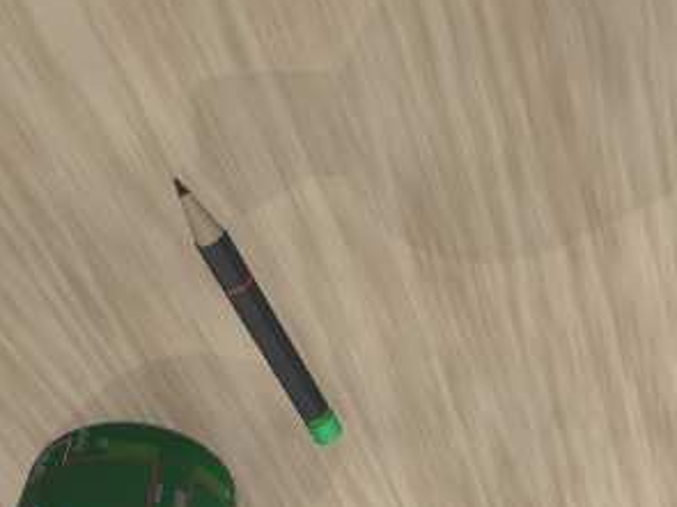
In this image, the depth of the pencil at pixel [260, 320] is roughly 198 millimetres.
The picture puts the point at [565, 365] at a depth of 224 millimetres.
The point at [476, 180] and the pencil at pixel [260, 320] sit about 65 millimetres from each other.
